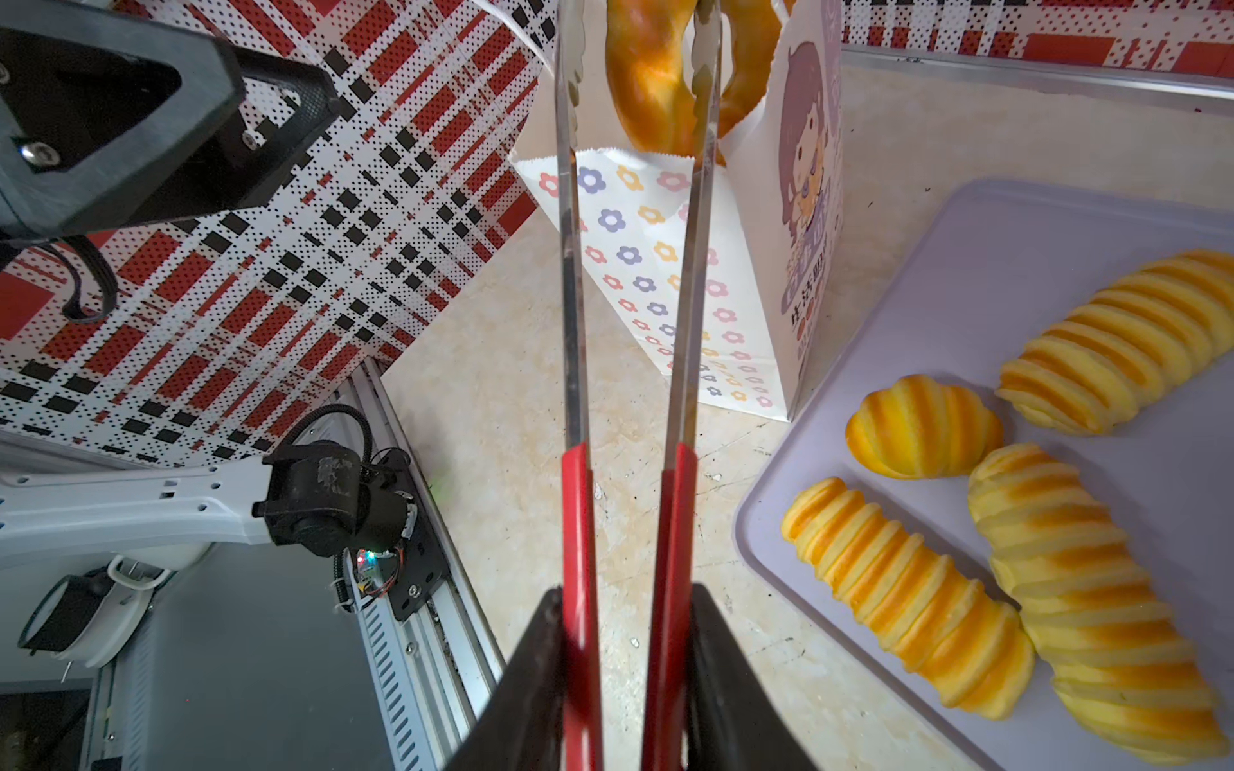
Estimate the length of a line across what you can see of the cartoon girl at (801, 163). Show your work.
Physical size ~ 13.1 cm
Edges: (801, 283), (803, 42)
Apparent size = sqrt((803 - 801)**2 + (283 - 42)**2) = 241 px
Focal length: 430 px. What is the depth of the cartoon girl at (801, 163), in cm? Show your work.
Distance from the camera = focal length * physical size / apparent size = 430 * 13.1 / 241 = 23.4 cm
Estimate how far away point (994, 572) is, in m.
0.26
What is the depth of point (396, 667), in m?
0.43
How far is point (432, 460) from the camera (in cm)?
54.2
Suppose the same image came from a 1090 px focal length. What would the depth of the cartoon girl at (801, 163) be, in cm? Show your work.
Distance from the camera = focal length * physical size / apparent size = 1090 * 13.1 / 241 = 59.2 cm
